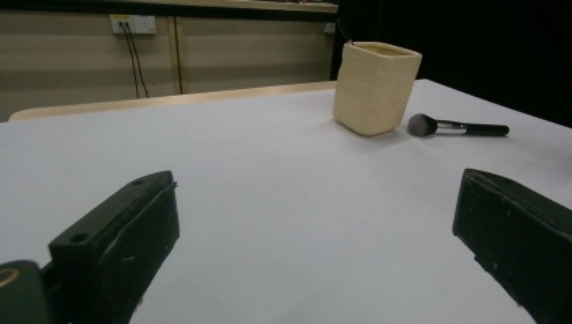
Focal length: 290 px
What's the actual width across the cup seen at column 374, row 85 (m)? approx. 0.097 m
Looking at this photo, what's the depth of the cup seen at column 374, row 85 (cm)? approx. 35.7 cm
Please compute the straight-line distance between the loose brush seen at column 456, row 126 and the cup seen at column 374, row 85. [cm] approx. 16.3 cm
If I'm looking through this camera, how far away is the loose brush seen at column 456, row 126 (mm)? approx. 426 mm
